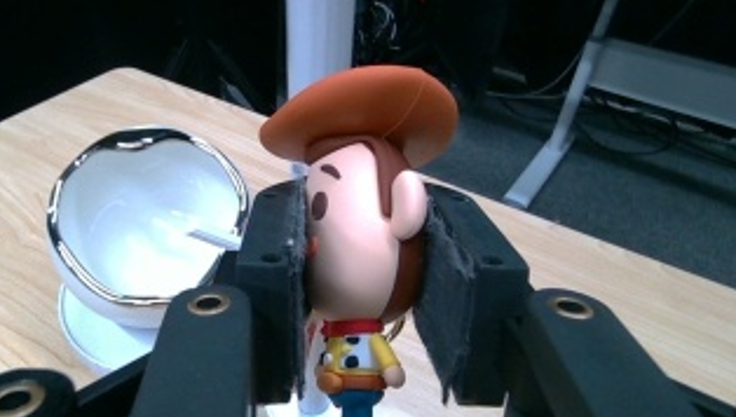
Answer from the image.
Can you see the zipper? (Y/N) N.
How far away from the viewer does the post @ (x=322, y=33) sit (millimetres)? Roughly is fine. Answer unknown if you can't see it. 144 mm.
How far does the spot at pixel (x=437, y=390) lie from the point of view of this shot (millimetres)? Roughly is fine. 335 mm.
